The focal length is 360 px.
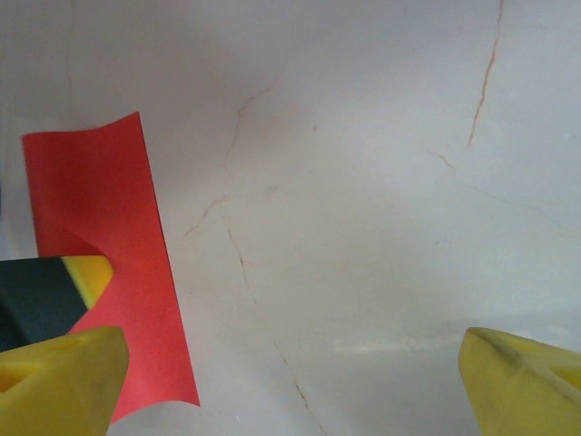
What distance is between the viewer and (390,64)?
0.13 m

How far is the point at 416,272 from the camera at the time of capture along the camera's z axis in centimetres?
13.9

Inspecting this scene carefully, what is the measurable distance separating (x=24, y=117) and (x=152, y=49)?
18.6cm

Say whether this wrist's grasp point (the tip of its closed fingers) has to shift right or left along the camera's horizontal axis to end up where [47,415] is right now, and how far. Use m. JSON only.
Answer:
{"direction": "left", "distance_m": 0.047}

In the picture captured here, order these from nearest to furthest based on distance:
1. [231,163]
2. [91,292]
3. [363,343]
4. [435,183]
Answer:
[435,183] → [363,343] → [231,163] → [91,292]

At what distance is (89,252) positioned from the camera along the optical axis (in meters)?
0.28

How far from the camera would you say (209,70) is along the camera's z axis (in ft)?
0.58

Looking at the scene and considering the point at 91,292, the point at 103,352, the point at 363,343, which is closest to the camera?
the point at 103,352

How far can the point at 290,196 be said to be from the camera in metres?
0.17

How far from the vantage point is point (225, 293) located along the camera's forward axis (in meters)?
0.20

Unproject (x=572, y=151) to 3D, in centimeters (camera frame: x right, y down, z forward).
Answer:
(8.5, -2.0, 10.5)

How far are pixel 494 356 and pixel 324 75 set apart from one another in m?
0.12

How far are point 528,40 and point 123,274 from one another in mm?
263

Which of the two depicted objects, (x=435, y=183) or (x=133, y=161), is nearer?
(x=435, y=183)

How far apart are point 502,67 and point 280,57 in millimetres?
86

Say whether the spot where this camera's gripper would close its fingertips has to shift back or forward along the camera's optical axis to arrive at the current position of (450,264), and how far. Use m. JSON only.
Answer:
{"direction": "forward", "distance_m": 0.037}

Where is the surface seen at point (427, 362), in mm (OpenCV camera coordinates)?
(56, 59, 143)

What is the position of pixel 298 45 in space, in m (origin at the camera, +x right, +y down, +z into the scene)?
(0.004, -0.072, 0.148)

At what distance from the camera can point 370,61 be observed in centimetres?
13.3

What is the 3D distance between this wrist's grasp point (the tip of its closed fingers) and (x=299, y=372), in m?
0.10

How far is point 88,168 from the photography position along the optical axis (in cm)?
26.1

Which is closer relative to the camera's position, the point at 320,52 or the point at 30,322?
the point at 320,52

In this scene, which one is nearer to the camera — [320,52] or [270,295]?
[320,52]

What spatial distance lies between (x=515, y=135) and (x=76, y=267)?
230mm

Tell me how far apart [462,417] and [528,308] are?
5.4 centimetres

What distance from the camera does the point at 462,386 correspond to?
0.14 m

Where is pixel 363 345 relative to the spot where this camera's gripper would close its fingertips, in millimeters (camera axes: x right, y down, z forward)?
(32, 23, 65)
